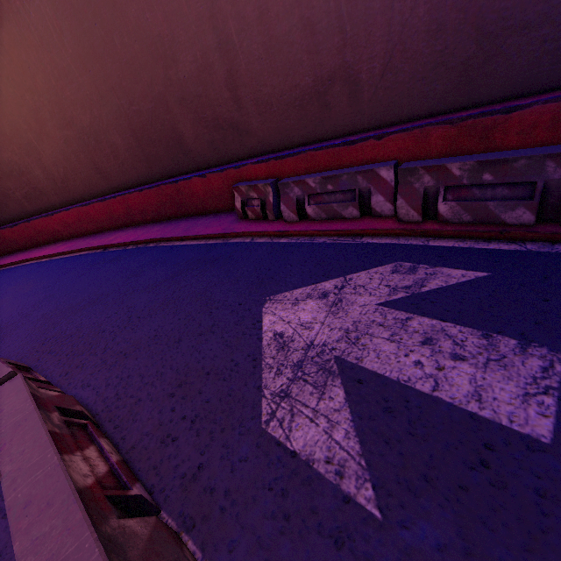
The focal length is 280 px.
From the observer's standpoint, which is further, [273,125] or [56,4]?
[56,4]

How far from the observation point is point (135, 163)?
10.1 m

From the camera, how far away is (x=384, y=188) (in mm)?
5066

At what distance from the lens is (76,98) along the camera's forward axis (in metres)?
9.47

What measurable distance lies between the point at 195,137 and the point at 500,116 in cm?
753

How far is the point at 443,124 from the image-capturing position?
4.91 meters

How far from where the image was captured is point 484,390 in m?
2.29

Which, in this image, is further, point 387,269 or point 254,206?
point 254,206

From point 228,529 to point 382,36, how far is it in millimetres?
7335

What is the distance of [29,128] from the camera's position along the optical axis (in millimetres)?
10773

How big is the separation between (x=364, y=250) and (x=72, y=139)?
469 inches

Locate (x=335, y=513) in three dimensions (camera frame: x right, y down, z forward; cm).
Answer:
(37, 157, 190)

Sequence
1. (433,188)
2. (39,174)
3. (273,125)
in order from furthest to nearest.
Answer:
(39,174), (273,125), (433,188)

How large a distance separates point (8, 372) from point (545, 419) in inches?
190

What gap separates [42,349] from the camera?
5.02 metres

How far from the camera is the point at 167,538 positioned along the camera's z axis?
176cm

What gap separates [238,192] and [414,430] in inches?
262

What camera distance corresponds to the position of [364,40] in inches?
209

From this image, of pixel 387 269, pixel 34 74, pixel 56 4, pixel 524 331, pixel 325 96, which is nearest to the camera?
pixel 524 331

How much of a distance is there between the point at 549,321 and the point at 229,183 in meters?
7.65

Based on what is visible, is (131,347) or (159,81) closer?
(131,347)

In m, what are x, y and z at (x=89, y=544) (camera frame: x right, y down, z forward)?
(-0.92, 1.27, 1.35)

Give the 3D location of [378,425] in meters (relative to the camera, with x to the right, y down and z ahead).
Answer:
(0.80, 1.19, 2.29)
